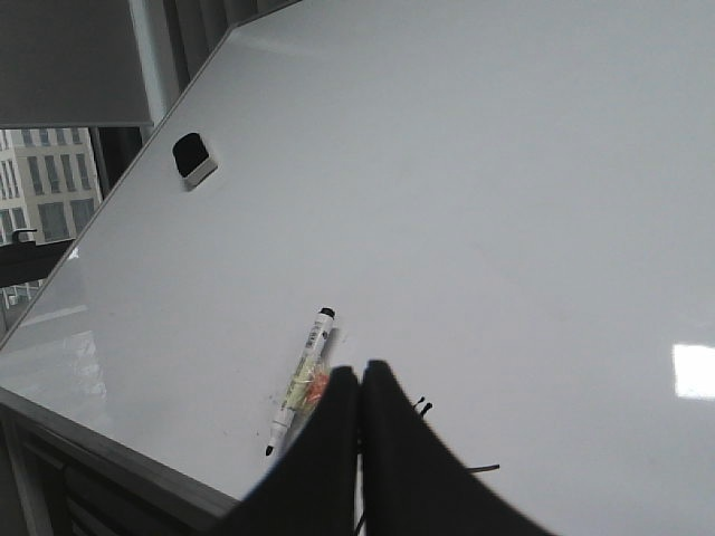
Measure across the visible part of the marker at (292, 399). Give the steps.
Real size ≈ 12.8 cm
Endpoints: (269, 454), (330, 309)
Apparent size = √((330 - 269)² + (454 - 309)²) = 157 px
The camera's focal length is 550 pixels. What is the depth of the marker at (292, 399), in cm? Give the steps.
Depth = focal length × real size / apparent size = 550 × 12.8 / 157 = 44.8 cm
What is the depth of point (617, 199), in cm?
41.4
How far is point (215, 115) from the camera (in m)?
0.94
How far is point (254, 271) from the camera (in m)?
0.62
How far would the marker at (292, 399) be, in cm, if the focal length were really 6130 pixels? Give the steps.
Depth = focal length × real size / apparent size = 6130 × 12.8 / 157 = 499.8 cm
